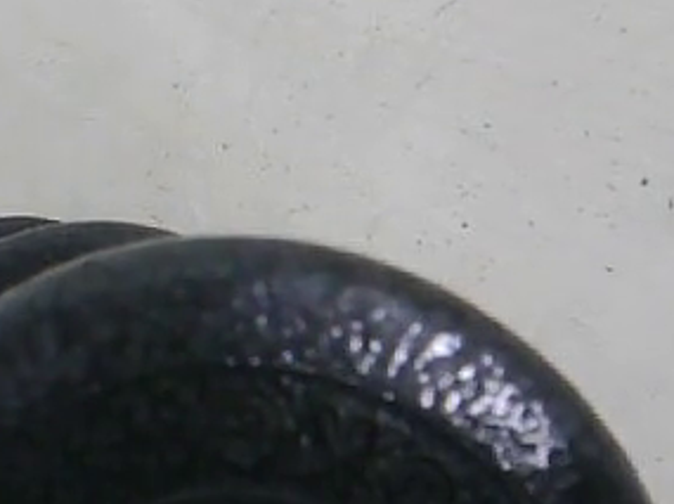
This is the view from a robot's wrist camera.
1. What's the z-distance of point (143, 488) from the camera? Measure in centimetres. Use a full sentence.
The estimated depth of point (143, 488) from the camera is 9.0 centimetres.
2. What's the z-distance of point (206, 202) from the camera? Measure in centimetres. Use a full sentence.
The estimated depth of point (206, 202) from the camera is 35.6 centimetres.
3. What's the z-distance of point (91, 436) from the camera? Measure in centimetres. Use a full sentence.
The estimated depth of point (91, 436) from the camera is 8.9 centimetres.
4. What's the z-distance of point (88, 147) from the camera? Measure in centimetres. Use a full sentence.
The estimated depth of point (88, 147) from the camera is 40.8 centimetres.
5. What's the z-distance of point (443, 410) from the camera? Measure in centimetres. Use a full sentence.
The estimated depth of point (443, 410) from the camera is 9.3 centimetres.
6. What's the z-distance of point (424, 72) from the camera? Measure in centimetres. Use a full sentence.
The estimated depth of point (424, 72) from the camera is 29.1 centimetres.
